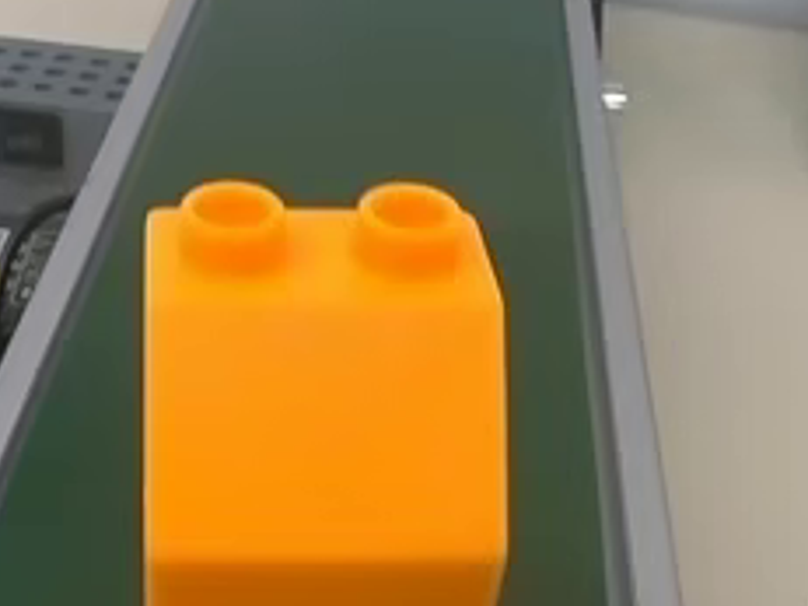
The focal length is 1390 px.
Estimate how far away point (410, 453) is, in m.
0.106
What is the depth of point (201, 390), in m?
0.107
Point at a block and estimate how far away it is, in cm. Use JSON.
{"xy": [309, 586], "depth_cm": 10.8}
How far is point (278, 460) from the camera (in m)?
0.107
